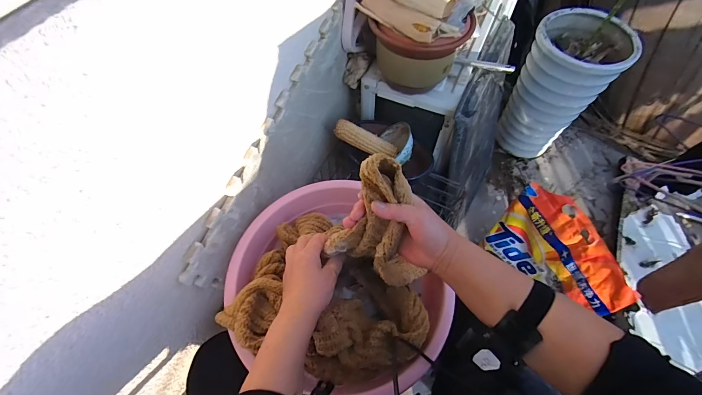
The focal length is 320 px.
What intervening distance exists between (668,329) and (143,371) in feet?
4.37

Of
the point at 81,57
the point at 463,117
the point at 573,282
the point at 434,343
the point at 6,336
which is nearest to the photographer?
the point at 81,57

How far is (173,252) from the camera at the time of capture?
0.47 metres

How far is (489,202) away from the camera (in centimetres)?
119.6

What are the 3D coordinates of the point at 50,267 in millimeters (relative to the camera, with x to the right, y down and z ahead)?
(-297, 70, 319)

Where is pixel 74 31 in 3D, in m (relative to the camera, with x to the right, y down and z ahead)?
(-0.226, -0.135, 0.263)

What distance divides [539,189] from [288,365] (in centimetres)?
76.4

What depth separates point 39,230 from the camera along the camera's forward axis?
0.968 feet

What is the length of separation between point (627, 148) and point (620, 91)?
0.23 meters

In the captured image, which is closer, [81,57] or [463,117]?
[81,57]

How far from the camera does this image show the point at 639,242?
1034mm

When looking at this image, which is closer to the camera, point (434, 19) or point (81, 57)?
point (81, 57)

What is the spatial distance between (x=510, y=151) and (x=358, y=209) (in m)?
1.12

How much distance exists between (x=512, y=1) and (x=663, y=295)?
2.670ft

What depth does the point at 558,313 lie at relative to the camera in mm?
312

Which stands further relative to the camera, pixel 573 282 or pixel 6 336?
pixel 573 282

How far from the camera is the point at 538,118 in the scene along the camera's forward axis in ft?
3.66

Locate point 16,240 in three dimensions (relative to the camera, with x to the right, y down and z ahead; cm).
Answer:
(-29.2, 3.8, 28.1)

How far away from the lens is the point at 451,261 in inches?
14.38

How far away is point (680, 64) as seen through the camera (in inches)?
41.24

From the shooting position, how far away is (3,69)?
0.759ft

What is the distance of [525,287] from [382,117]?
56.3 centimetres

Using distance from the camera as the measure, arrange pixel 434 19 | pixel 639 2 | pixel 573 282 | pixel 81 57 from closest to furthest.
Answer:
pixel 81 57 < pixel 434 19 < pixel 573 282 < pixel 639 2
